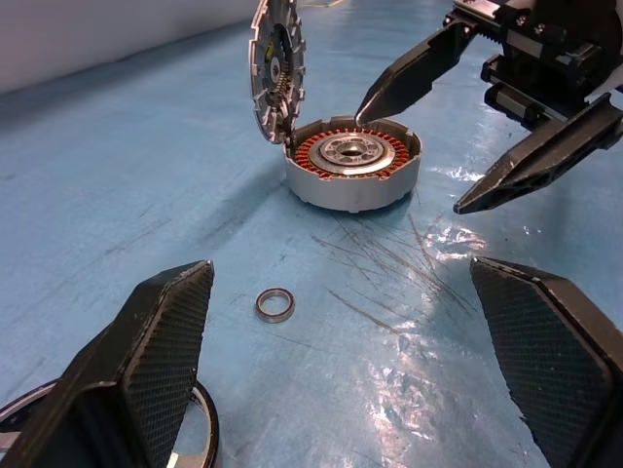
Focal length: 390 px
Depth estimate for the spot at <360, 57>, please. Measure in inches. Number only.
20.2

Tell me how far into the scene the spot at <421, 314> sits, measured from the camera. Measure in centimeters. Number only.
18.9

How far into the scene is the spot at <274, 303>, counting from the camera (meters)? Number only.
0.197

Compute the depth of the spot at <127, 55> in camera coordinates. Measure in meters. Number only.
0.547

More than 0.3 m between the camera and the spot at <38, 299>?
No.

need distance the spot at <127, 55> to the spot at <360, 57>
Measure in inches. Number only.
13.2

